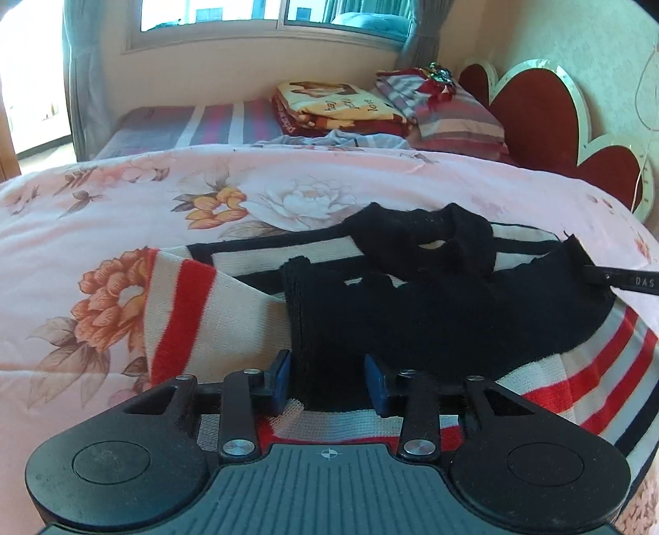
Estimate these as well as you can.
Along the camera's viewing axis, the striped sweater at [433, 313] is 19 cm out.
Checking the surface at [433, 494] against the pink floral quilt at [124, 214], the one with less depth is the surface at [433, 494].
The surface at [525, 504] appears at a camera distance of 4 cm.
Relative to the camera, the surface at [321, 202] is deeper than the surface at [313, 455] by 22 cm.
Between the surface at [269, 33] and the surface at [332, 77], the more distant from the lens is the surface at [332, 77].
